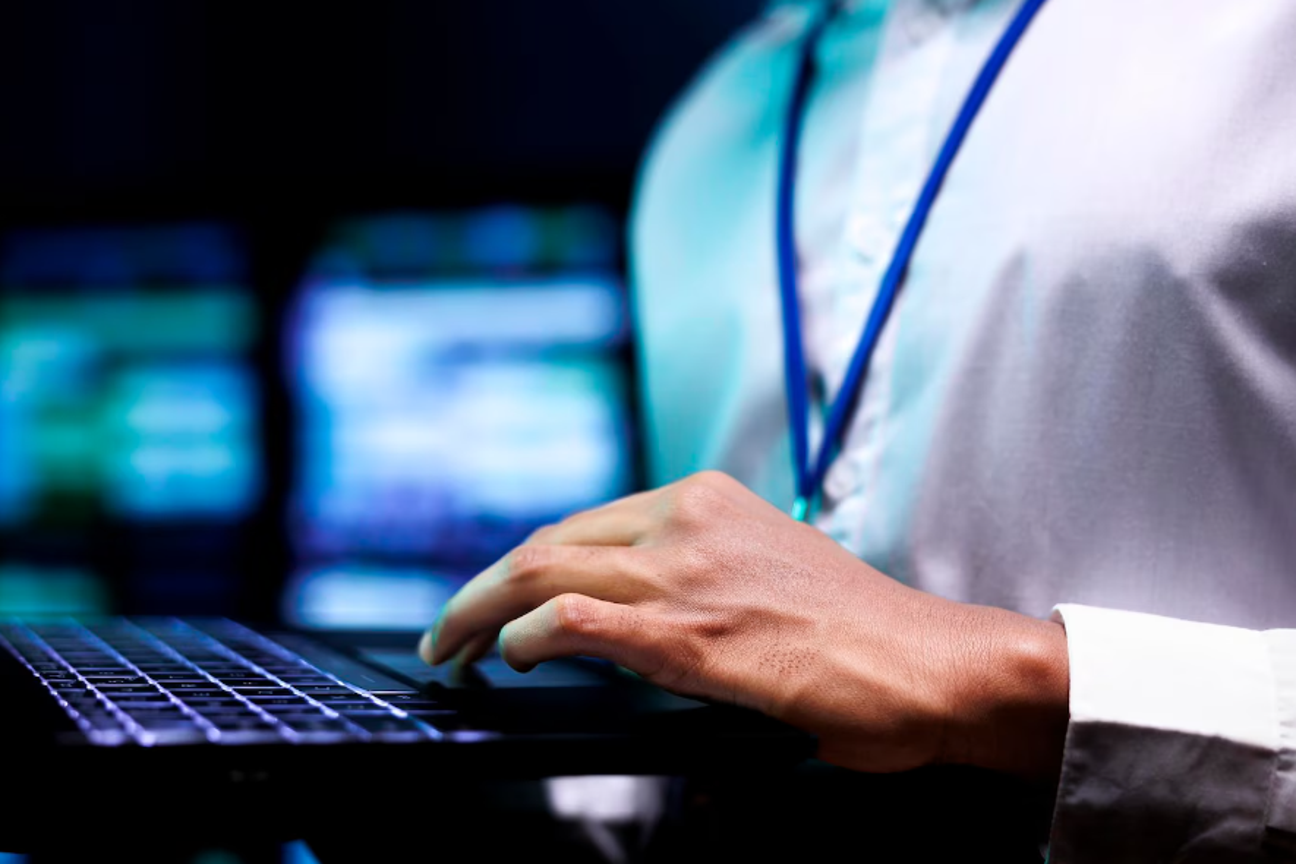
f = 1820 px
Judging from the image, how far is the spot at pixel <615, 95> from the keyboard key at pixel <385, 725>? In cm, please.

154.4

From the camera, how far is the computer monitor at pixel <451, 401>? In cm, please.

168.2

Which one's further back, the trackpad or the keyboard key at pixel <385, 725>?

trackpad

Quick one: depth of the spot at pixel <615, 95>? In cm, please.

192.9

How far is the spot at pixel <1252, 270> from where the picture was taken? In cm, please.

55.9

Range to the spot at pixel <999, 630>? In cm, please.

50.9

